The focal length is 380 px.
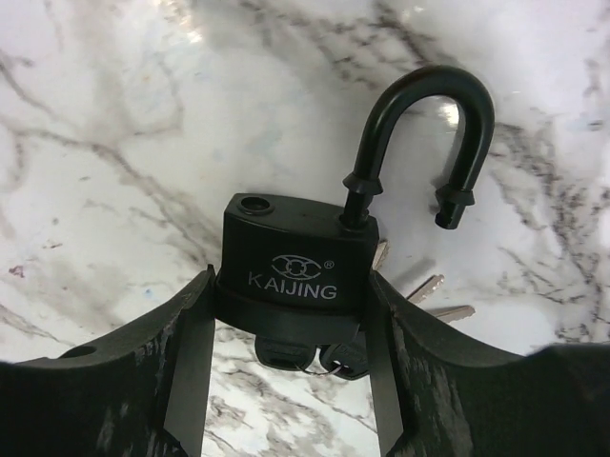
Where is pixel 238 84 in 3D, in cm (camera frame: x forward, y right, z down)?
(12.1, -2.2, -4.7)

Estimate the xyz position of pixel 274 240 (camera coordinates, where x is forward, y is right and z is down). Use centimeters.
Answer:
(12.4, -1.1, 0.3)

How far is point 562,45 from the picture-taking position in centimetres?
10.6

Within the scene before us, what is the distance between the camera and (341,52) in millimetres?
113

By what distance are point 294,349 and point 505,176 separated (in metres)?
0.10

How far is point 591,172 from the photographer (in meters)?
0.12

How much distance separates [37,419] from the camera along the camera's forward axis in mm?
50

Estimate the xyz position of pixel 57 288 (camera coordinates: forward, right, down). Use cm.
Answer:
(18.1, -12.2, 2.8)

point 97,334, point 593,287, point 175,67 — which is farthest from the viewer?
point 97,334

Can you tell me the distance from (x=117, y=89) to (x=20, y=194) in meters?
0.07

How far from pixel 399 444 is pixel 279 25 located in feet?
0.38

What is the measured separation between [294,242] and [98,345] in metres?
0.06

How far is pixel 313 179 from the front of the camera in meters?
0.14

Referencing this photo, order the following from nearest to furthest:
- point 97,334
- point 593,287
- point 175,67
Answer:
1. point 175,67
2. point 593,287
3. point 97,334

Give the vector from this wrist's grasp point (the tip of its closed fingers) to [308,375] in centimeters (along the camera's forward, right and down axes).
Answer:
(4.9, 0.6, 5.7)

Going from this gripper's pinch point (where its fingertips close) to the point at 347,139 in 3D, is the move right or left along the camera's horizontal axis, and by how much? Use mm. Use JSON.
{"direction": "right", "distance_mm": 20}

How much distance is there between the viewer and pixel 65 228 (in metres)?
0.16

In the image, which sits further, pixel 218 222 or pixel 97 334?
pixel 97 334

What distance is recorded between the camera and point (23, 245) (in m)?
0.17

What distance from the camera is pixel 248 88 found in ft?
0.40

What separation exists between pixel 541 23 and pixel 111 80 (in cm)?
13.3

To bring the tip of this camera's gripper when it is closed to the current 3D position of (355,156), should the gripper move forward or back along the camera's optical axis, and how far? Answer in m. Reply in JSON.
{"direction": "back", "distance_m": 0.019}

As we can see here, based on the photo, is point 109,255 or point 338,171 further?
point 109,255

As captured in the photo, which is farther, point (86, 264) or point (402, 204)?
point (86, 264)

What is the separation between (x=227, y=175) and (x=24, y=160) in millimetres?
81

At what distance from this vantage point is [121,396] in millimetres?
65

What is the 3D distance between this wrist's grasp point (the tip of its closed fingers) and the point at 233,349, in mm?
68
